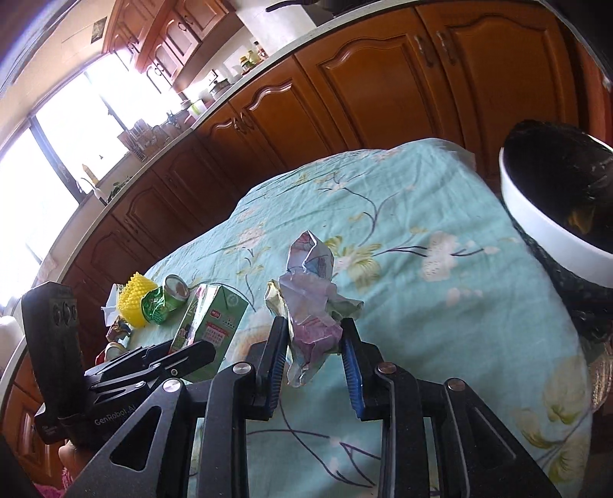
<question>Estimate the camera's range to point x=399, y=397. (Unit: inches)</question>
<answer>about 2.5 inches</answer>
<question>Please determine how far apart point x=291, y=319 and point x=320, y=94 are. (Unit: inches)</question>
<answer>about 34.6 inches</answer>
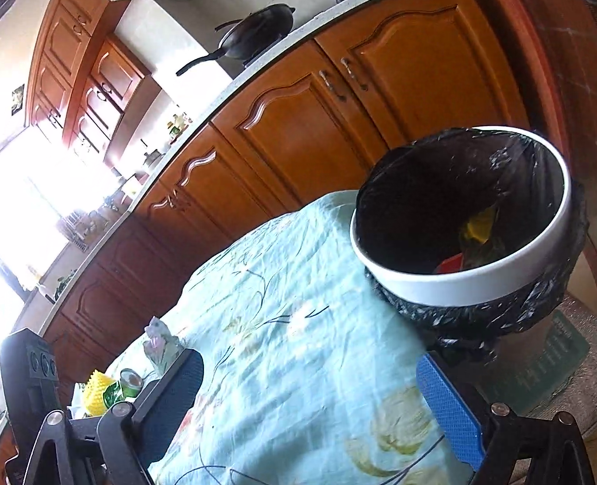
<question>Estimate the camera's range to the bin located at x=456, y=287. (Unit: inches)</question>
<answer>about 5.4 inches</answer>
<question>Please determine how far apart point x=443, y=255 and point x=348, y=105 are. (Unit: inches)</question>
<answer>about 22.7 inches</answer>
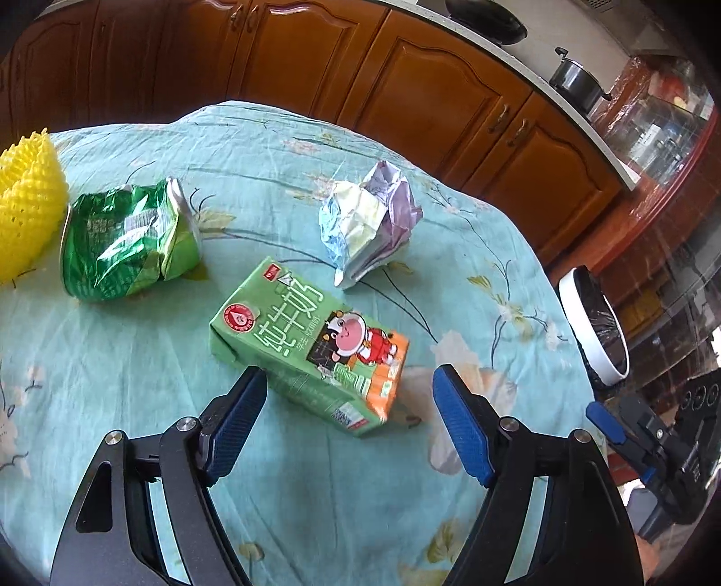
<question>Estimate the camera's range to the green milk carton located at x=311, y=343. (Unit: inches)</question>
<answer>about 4.5 inches</answer>
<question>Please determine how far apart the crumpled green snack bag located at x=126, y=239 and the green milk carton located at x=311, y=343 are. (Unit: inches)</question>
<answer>about 4.4 inches</answer>
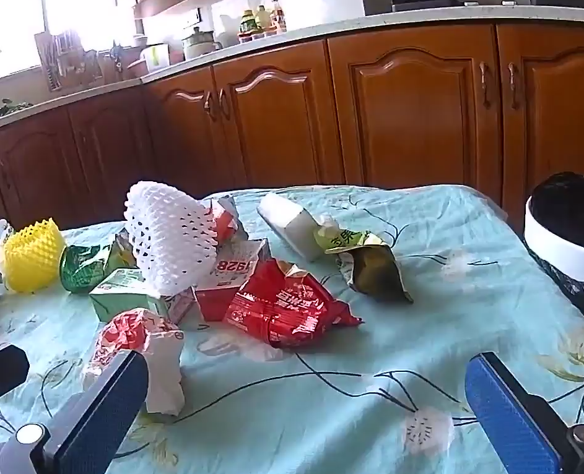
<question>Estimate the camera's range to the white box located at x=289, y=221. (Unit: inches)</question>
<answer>about 13.5 inches</answer>
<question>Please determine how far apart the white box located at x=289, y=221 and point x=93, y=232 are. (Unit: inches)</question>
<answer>about 15.7 inches</answer>
